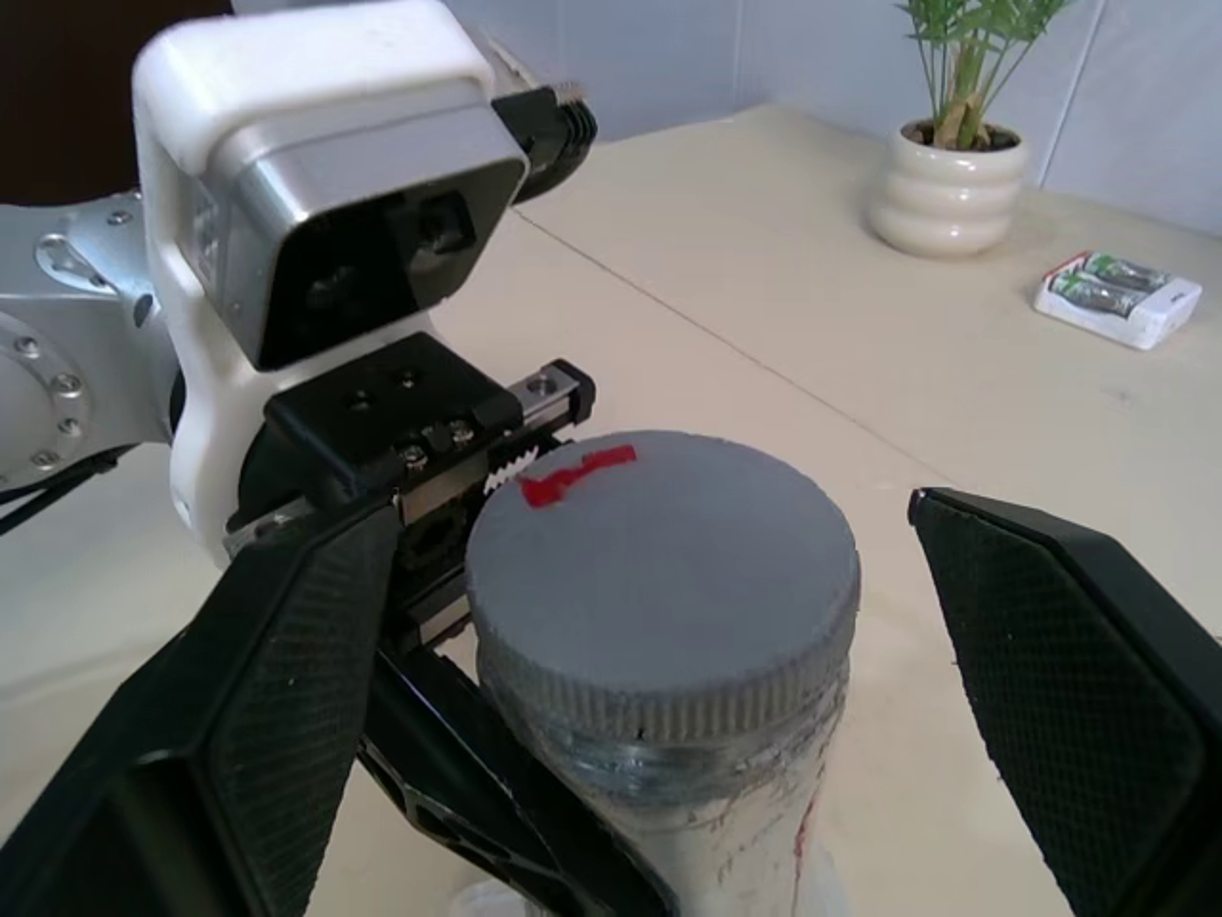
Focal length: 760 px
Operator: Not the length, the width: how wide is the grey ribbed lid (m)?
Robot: Approximately 0.046 metres.
